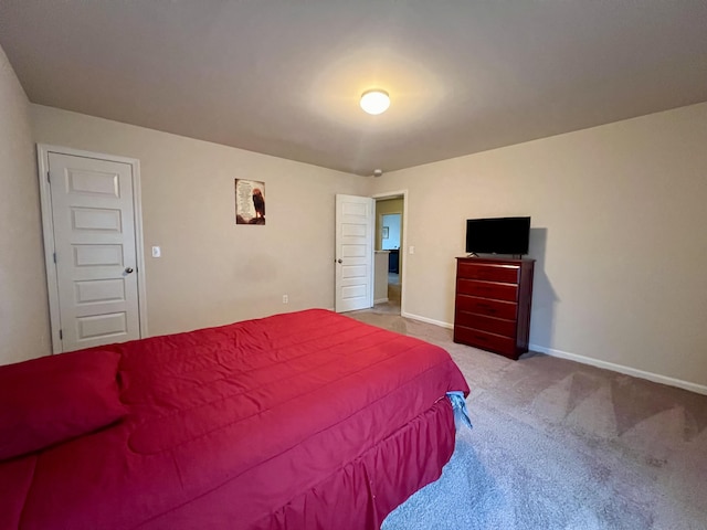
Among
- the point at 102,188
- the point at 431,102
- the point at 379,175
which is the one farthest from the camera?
the point at 379,175

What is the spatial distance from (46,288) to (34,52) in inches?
76.3

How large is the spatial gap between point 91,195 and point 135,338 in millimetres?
1498

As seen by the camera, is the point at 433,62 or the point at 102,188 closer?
the point at 433,62

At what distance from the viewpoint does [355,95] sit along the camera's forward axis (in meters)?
2.27

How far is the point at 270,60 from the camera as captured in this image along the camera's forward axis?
1.85 meters

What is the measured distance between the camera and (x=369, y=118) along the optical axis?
106 inches

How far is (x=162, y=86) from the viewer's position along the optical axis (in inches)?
86.0

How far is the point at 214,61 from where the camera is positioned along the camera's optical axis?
1870 millimetres

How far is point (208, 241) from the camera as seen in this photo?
3469mm

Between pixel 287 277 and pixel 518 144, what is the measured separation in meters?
3.42

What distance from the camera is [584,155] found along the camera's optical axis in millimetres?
2859

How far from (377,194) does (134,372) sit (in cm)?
430

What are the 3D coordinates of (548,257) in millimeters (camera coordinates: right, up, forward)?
(2154, 79, 3150)

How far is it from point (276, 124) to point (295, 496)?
2948mm

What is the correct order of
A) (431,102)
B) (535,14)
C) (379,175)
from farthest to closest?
(379,175) > (431,102) > (535,14)

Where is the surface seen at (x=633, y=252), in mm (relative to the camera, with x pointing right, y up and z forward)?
(2593, 118, 2641)

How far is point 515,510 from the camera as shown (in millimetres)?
1358

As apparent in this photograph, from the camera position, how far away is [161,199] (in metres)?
3.13

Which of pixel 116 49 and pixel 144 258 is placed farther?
pixel 144 258

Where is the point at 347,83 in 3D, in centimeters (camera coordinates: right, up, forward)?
(-4, 134, 210)

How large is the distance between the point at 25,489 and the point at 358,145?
350 cm

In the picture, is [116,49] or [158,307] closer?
[116,49]
